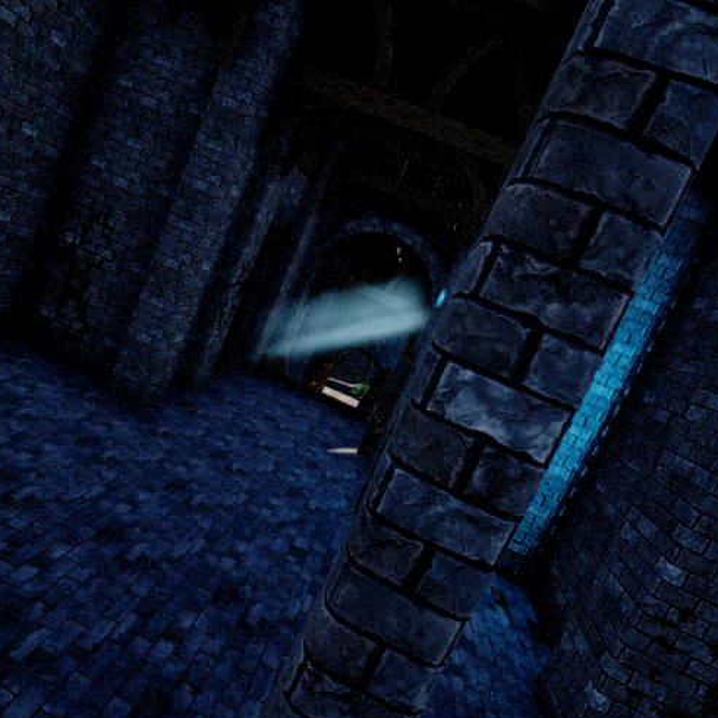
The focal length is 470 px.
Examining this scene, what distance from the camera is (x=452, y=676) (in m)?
5.58

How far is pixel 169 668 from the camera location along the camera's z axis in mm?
4066

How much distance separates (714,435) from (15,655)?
6.63 m

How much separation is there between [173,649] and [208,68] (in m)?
8.92

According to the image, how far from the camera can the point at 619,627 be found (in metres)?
5.07

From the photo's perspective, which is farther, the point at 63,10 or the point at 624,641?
the point at 63,10

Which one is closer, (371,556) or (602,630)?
(371,556)

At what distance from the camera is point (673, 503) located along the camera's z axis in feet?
16.7

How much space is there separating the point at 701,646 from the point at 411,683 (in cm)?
476

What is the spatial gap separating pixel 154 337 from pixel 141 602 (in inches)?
202

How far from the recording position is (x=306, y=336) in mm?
23510

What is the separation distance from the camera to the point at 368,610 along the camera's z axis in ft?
5.50

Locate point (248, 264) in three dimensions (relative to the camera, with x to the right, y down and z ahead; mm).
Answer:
(-2597, -2204, 10755)

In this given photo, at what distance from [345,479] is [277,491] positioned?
80.7 inches

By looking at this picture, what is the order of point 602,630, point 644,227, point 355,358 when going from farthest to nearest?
point 355,358 → point 602,630 → point 644,227

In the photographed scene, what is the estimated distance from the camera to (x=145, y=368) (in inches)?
340

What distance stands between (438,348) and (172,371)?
871cm

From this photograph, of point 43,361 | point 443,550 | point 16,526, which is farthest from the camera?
point 43,361

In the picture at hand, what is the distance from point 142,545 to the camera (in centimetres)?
533

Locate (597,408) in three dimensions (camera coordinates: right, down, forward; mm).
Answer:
(3979, 818, 8095)

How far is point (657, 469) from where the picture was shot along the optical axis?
5.60 m

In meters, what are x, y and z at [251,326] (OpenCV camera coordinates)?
(-3.12, -0.96, 13.32)

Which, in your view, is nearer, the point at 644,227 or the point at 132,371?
the point at 644,227
